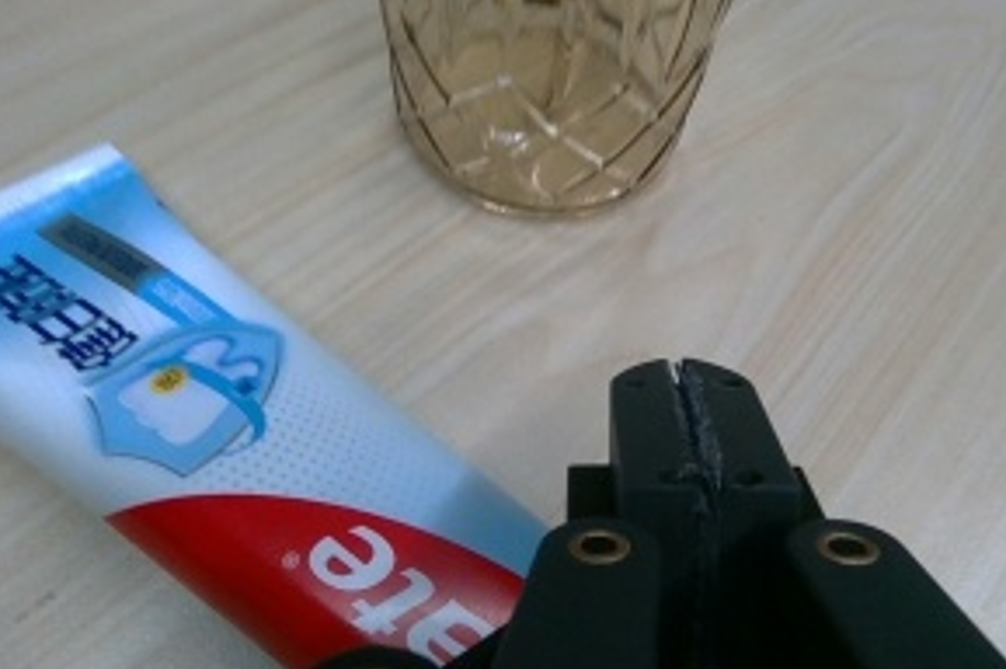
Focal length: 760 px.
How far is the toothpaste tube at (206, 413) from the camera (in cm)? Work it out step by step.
Actual size: about 4.4 cm
Endpoints: (119, 529), (281, 316)
Size in pixels = sqrt((281 - 119)^2 + (529 - 316)^2) = 268 px
Depth = focal length * actual size / size in pixels = 760 * 4.4 / 268 = 12.5 cm
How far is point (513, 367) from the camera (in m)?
0.160
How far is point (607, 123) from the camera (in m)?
0.159
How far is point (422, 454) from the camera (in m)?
0.131
